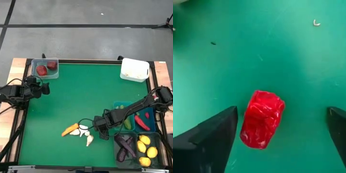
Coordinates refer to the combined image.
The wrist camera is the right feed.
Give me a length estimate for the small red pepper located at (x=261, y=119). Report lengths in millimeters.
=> Estimated 36 mm.
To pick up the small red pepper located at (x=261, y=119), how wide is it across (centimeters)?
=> I'd estimate 2.1 cm.
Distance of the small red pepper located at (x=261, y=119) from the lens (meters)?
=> Around 0.091 m.
